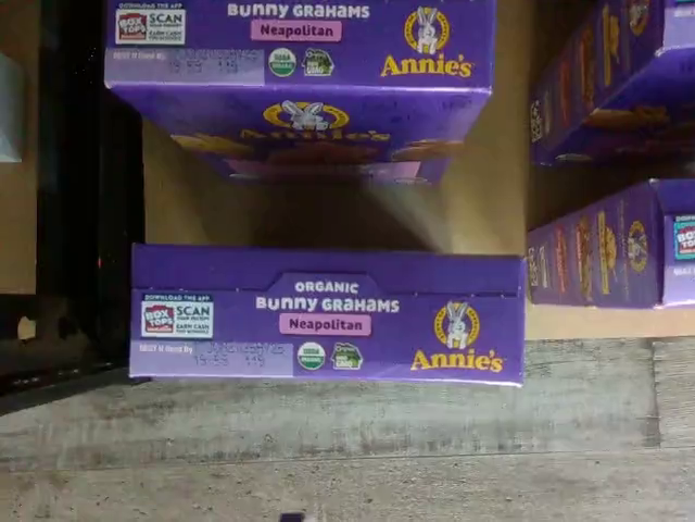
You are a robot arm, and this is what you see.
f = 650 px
Operator: Before the grasp: does the purple box located at (220, 312) fit within a 20 mm grip aperture?
[A] Yes
[B] No
Robot: B
Operator: In the real world, how long is the purple box located at (220, 312)?
[A] 134 mm
[B] 50 mm
[C] 82 mm
[D] 220 mm
Robot: A
Operator: What's the distance from my viewpoint to the purple box located at (220, 312)?
[A] 225 mm
[B] 403 mm
Robot: A
